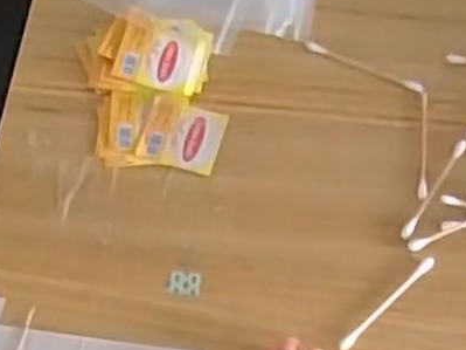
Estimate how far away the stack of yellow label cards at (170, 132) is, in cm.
52.1
